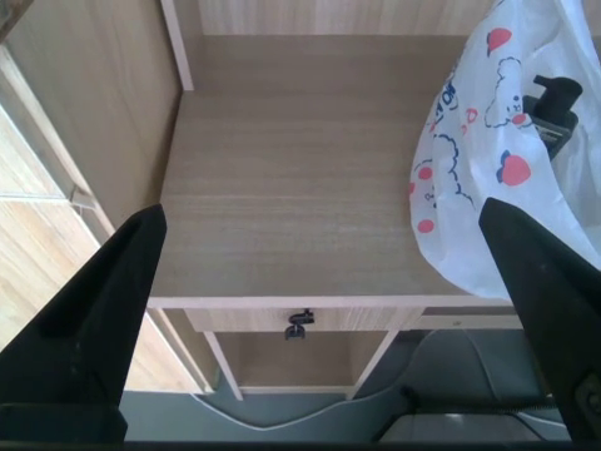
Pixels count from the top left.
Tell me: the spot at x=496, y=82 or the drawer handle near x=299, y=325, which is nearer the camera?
The spot at x=496, y=82
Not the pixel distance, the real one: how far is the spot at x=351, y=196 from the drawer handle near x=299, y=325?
16.6 cm
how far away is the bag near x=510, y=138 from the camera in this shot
37.0 cm
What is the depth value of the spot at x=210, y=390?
101.0 cm
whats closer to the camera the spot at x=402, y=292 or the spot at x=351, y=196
The spot at x=402, y=292
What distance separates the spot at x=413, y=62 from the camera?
67.7 cm
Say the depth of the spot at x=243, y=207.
49.8 cm
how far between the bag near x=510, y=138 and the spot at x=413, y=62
35.8 cm
